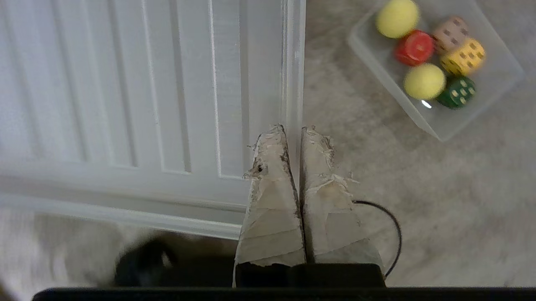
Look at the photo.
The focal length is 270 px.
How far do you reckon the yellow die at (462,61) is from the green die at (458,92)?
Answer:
about 55 mm
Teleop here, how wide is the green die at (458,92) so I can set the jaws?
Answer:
about 50 mm
